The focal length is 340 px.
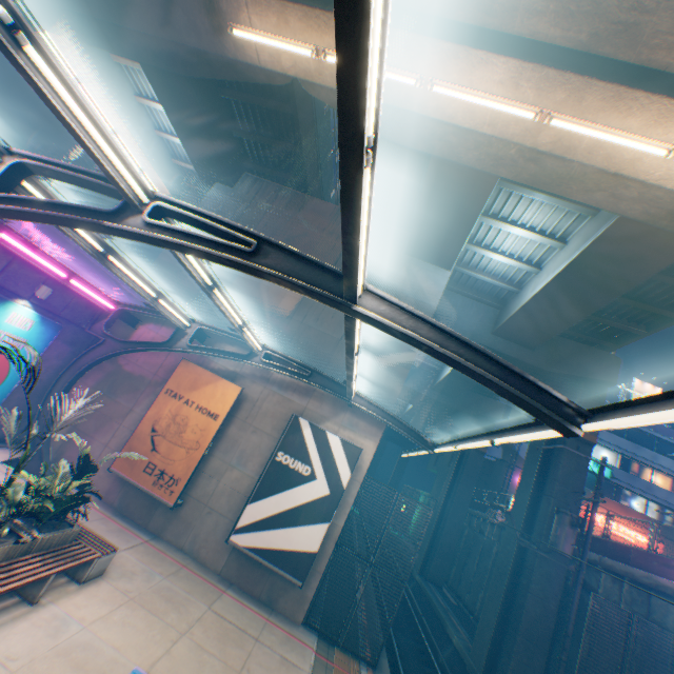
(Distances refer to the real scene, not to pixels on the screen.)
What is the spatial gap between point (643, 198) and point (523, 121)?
355cm

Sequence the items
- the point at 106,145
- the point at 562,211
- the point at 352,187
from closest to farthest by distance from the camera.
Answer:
the point at 352,187 → the point at 106,145 → the point at 562,211

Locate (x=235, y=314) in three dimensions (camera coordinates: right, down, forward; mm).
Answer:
(-2742, -611, 9094)

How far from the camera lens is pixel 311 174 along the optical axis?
52.5 feet

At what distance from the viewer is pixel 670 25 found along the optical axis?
535 cm

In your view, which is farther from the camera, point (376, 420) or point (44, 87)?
point (376, 420)

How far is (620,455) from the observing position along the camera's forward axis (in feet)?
107

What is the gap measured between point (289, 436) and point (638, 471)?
3838 centimetres

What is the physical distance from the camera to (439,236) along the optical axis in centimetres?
1302

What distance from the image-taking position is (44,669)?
211 inches

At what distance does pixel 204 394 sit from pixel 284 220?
8722 millimetres

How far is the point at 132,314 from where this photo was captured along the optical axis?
13.5m

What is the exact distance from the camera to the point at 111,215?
5.18 metres

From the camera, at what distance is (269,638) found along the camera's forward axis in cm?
900

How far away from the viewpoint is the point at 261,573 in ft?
35.9

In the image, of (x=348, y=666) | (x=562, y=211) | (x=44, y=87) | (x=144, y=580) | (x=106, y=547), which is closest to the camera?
(x=44, y=87)

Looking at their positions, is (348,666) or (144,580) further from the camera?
(348,666)

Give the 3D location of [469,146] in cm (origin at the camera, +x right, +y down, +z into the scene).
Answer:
(335, -482, 854)

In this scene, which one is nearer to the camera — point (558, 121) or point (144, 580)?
point (558, 121)

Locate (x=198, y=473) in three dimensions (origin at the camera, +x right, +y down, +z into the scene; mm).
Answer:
(-4967, 4891, 12086)

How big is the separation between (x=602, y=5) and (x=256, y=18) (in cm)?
669

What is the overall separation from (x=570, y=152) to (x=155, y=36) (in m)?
10.9

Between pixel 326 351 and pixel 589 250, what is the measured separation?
9416mm
